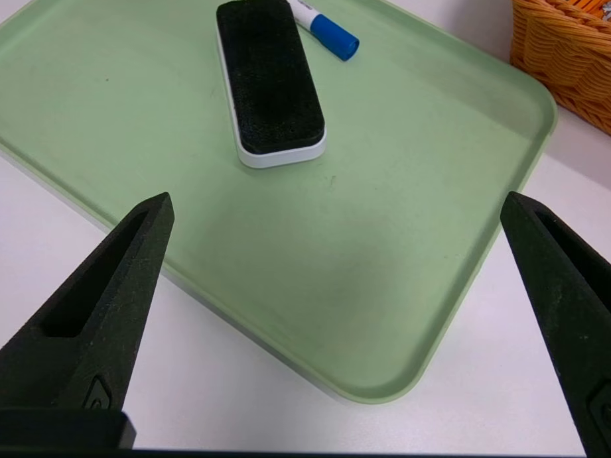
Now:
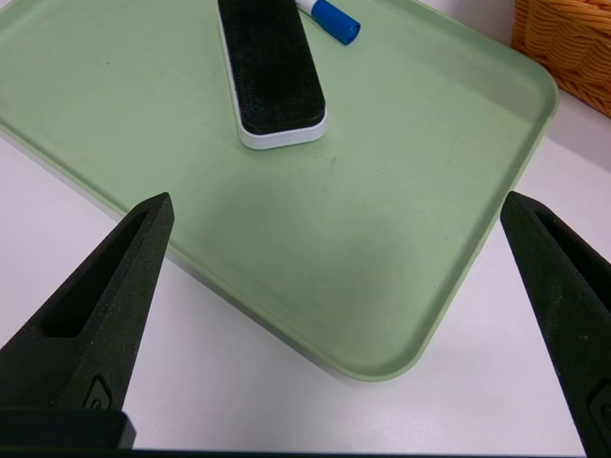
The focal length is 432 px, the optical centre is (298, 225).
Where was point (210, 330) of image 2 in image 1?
[210, 351]
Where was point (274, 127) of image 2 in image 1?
[274, 147]
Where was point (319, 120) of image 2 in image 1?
[318, 139]
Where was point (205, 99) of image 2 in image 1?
[204, 116]
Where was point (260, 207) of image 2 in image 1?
[259, 226]
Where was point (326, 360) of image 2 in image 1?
[326, 382]
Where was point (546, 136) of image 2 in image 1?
[545, 153]
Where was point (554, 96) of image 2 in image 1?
[552, 113]
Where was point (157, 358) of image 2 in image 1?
[157, 380]
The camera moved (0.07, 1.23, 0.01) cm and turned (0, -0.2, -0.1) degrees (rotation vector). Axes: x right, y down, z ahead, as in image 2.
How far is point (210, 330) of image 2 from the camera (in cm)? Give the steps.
In image 1: (210, 351)
Lens distortion: small
Without the rotation = (210, 351) rotated by (0, 0.2, 0.1) degrees = (211, 351)
Shift in y = 351 - 330 = 21 px
Pixels from centre = 351 - 225 = 126 px
Depth = (focal length × move down - pixels from centre × move ahead) / shift = (432 × 1.23 - 126 × 0.01) / 21 = (531.36 - 1.26) / 21 = 530.1 / 21 = 25.2 cm
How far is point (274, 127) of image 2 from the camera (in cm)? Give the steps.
In image 1: (274, 147)
Lens distortion: small
Without the rotation = (274, 147) rotated by (0, 0.2, 0.1) degrees = (276, 147)
Shift in y = 147 - 127 = 20 px
Pixels from centre = 147 - 225 = -78 px
Depth = (focal length × move down - pixels from centre × move ahead) / shift = (432 × 1.23 - (-78) × 0.01) / 20 = (531.36 - (-0.78)) / 20 = 532.14 / 20 = 26.6 cm
